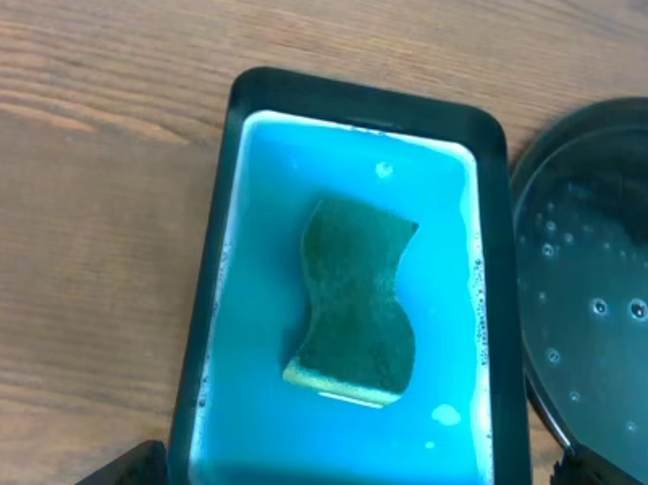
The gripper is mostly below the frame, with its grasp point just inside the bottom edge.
how far from the dark green sponge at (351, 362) are the gripper tips right now
Answer:
19.0cm in a straight line.
